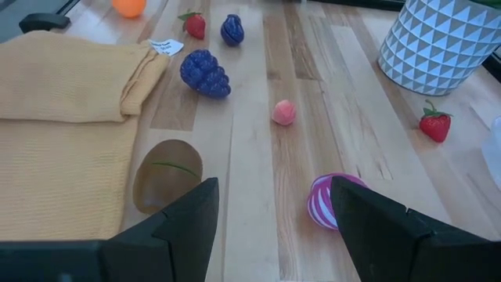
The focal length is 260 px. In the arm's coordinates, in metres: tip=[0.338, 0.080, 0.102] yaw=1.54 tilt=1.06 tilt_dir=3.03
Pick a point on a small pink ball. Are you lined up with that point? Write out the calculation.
Small pink ball: at (284, 110)
Going straight down, the gripper lands at: (243, 263)
Offset right in the picture ≈ 0.040 m
Offset up in the picture ≈ 0.156 m
Picture right, in the arm's axes = (cos(yaw), sin(yaw)) = (cos(1.54), sin(1.54)) = (0.031, 1.000)
Picture up, in the arm's axes = (-sin(yaw), cos(yaw)) = (-1.000, 0.031)
Move = offset right × picture right + offset up × picture up = 0.040 × (0.031, 1.000) + 0.156 × (-1.000, 0.031) = (-0.155, 0.045) m
New position = tip + move = (0.338, 0.080) + (-0.155, 0.045) = (0.183, 0.125) m
Distance to move = √((-0.155)² + 0.045²) = 0.161 m
Lined up (within 0.02 m)? 0.161 ≥ 0.02, so no
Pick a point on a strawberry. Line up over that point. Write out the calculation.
Strawberry: at (435, 120)
Going straight down, the gripper lands at: (243, 263)
Offset right in the picture ≈ 0.226 m
Offset up in the picture ≈ 0.161 m
Picture right, in the arm's axes = (cos(yaw), sin(yaw)) = (cos(1.54), sin(1.54)) = (0.031, 1.000)
Picture up, in the arm's axes = (-sin(yaw), cos(yaw)) = (-1.000, 0.031)
Move = offset right × picture right + offset up × picture up = 0.226 × (0.031, 1.000) + 0.161 × (-1.000, 0.031) = (-0.154, 0.231) m
New position = tip + move = (0.338, 0.080) + (-0.154, 0.231) = (0.184, 0.311) m
Distance to move = √((-0.154)² + 0.231²) = 0.278 m
Already lined up (within 0.02 m)? 0.278 ≥ 0.02, so no
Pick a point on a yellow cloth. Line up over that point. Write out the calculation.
Yellow cloth: at (75, 81)
Going straight down, the gripper lands at: (243, 263)
Offset right in the picture ≈ -0.192 m
Offset up in the picture ≈ 0.174 m
Picture right, in the arm's axes = (cos(yaw), sin(yaw)) = (cos(1.54), sin(1.54)) = (0.031, 1.000)
Picture up, in the arm's axes = (-sin(yaw), cos(yaw)) = (-1.000, 0.031)
Move = offset right × picture right + offset up × picture up = -0.192 × (0.031, 1.000) + 0.174 × (-1.000, 0.031) = (-0.180, -0.187) m
New position = tip + move = (0.338, 0.080) + (-0.180, -0.187) = (0.158, -0.107) m
Distance to move = √((-0.180)² + (-0.187)²) = 0.260 m
Already lined up (within 0.02 m)? 0.260 ≥ 0.02, so no
